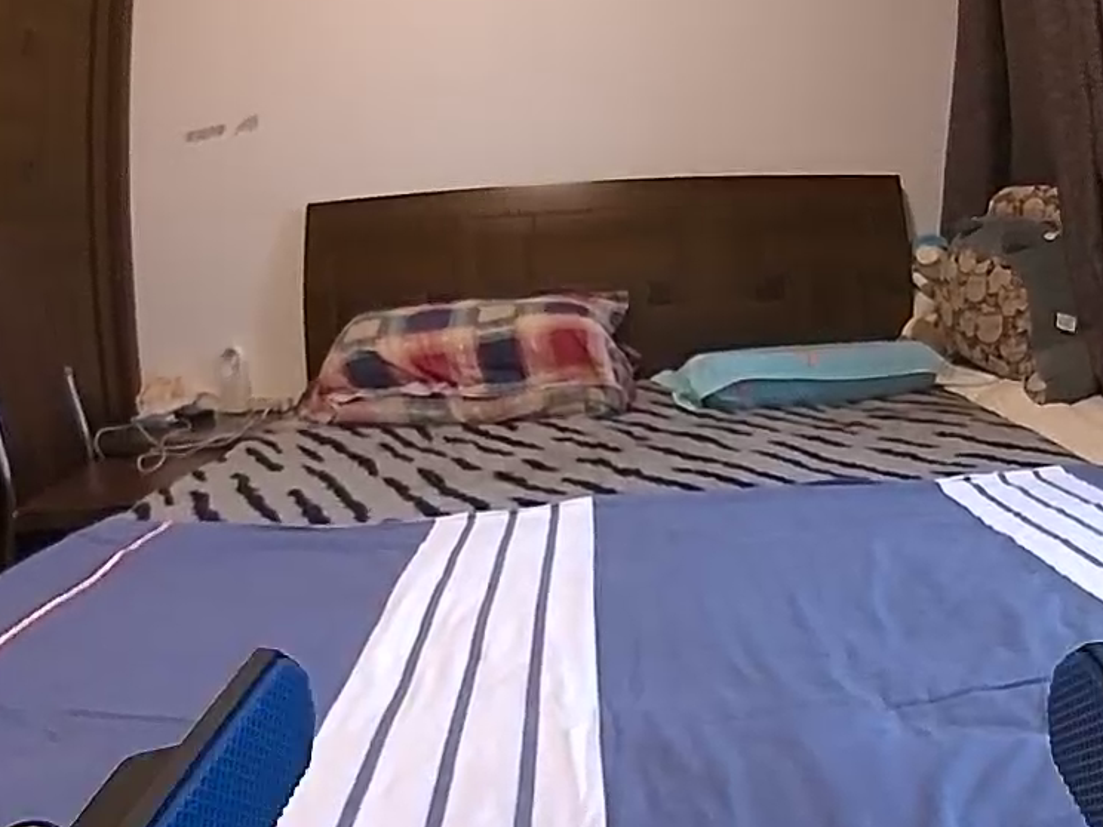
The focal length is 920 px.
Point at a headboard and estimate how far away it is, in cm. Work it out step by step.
Location: (719, 258)
Endpoints: (304, 286), (909, 267)
Apparent span = √((909 - 304)² + (286 - 267)²) = 605 px
True span ≈ 148.4 cm
Distance = focal length · true span / apparent span = 920 · 148.4 / 605 = 225.7 cm
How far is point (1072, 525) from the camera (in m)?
0.968
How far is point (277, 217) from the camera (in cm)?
214.8
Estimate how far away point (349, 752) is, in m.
0.556
